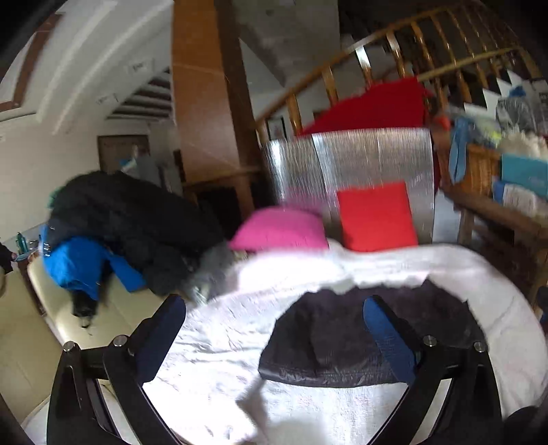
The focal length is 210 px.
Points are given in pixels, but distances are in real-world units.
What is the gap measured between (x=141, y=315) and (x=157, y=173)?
452.6cm

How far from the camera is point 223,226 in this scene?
1166 mm

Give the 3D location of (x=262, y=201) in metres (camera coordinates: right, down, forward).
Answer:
(-0.066, -0.213, 1.314)

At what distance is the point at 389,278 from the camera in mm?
659

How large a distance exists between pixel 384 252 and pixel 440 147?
2.017 ft

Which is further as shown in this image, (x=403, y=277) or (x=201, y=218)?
(x=201, y=218)

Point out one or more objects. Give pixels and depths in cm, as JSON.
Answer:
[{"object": "pink cushion", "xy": [281, 229], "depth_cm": 85.8}, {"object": "red cushion", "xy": [377, 216], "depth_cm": 100.7}, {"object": "white blanket", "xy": [219, 329], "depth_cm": 60.5}, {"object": "folded black quilted jacket", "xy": [346, 339], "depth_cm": 40.8}]

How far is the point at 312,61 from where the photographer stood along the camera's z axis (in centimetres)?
308.2

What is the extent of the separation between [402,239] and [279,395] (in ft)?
2.986

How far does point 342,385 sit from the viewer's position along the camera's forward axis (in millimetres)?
322

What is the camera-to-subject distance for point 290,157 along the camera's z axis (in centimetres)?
117.8

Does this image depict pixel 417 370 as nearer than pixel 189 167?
Yes

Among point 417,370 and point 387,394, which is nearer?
point 417,370

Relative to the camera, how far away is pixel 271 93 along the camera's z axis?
4040 millimetres

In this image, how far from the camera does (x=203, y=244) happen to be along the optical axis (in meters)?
0.845

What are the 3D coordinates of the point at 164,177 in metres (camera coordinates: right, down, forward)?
(-2.596, -1.389, 4.414)

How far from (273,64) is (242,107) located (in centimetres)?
319.9

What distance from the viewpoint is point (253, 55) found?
2.408 m
